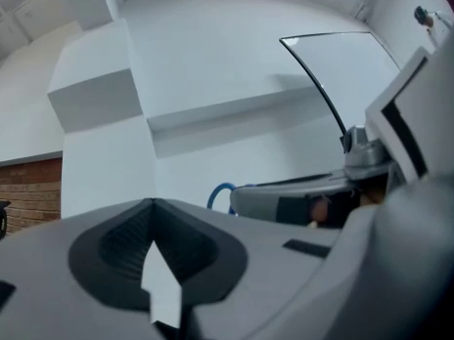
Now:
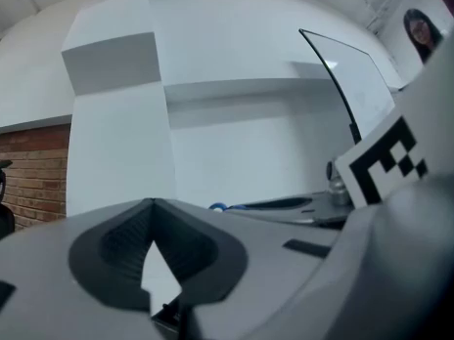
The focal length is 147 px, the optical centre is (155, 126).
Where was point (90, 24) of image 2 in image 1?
[72, 63]
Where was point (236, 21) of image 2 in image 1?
[216, 39]
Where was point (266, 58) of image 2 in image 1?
[248, 75]
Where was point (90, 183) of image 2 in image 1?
hidden
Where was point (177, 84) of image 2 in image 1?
[159, 115]
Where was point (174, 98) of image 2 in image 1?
[159, 127]
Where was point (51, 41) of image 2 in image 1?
[42, 74]
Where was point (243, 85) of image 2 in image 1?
[226, 107]
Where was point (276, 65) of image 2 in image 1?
[259, 82]
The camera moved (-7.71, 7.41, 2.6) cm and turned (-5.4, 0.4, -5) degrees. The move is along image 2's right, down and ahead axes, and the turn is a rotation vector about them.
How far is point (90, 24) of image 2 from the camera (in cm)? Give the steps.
Same point in image 1: (72, 63)
Lens distortion: too large to triangulate
Estimated depth: about 57.6 cm
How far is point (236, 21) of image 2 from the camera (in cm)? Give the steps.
Same point in image 1: (216, 39)
Lens distortion: too large to triangulate
Estimated depth: about 78.2 cm
